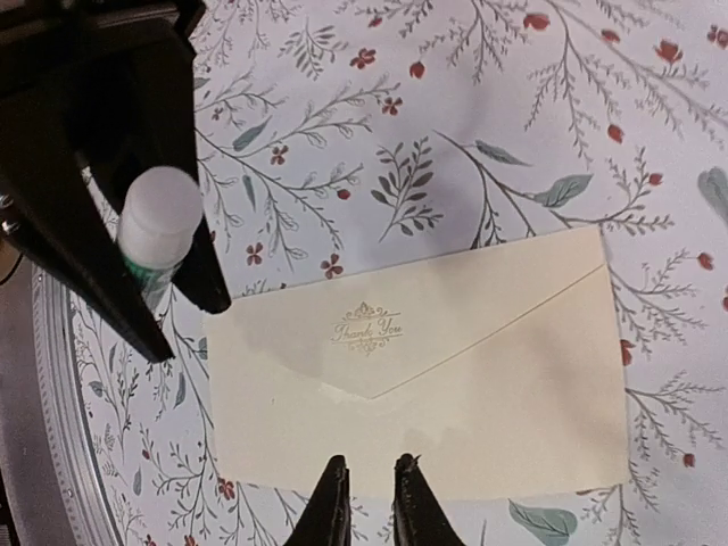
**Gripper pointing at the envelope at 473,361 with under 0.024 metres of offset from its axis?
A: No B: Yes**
A

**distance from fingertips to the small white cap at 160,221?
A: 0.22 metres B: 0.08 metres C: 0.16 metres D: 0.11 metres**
B

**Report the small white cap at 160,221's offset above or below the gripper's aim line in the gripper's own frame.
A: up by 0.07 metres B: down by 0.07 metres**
A

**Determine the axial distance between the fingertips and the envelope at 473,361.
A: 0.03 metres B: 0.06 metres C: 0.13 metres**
B

